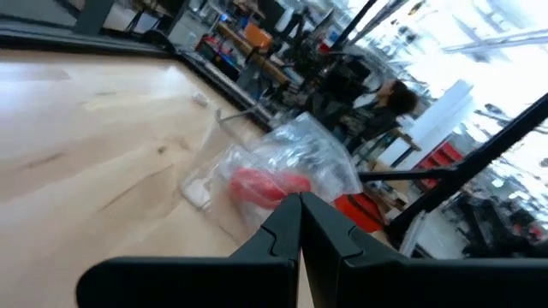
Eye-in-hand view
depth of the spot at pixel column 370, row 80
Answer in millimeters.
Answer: 561 mm
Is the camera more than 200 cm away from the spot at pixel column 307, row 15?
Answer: yes
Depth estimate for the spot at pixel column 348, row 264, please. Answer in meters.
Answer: 0.056 m
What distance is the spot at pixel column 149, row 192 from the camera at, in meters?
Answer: 0.300 m
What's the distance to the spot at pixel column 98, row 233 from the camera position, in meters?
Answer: 0.227 m
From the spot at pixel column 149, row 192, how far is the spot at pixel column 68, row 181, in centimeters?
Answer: 7.5 cm
